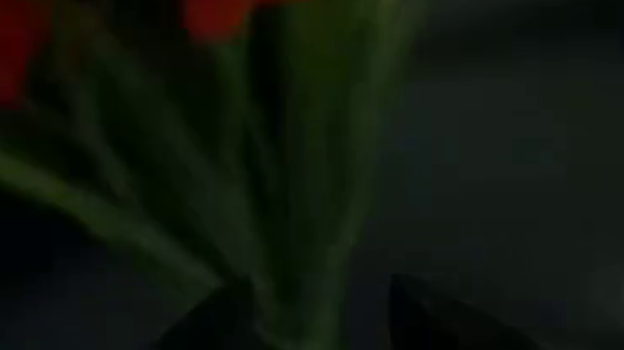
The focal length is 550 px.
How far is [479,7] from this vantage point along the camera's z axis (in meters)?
0.245

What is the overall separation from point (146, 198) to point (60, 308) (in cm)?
4.0

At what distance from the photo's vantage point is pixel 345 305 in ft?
0.687

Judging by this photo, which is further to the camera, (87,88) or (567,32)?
(567,32)

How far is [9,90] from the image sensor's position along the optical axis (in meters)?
0.128

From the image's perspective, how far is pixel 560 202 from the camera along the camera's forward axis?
11.63 inches

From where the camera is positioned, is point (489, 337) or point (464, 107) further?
point (464, 107)

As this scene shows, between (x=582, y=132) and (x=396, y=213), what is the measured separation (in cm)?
14.0

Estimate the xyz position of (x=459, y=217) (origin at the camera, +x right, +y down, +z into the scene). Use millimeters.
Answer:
(65, 19, 248)

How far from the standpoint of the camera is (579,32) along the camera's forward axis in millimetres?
293

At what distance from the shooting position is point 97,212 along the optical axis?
14.2 centimetres

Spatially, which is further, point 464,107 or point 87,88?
point 464,107

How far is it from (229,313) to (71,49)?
86 millimetres

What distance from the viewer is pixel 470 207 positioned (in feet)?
0.827

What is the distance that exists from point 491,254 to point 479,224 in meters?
0.018

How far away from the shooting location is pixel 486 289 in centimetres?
26.3

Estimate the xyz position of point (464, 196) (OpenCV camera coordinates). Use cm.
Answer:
(6.7, 1.0, 24.8)
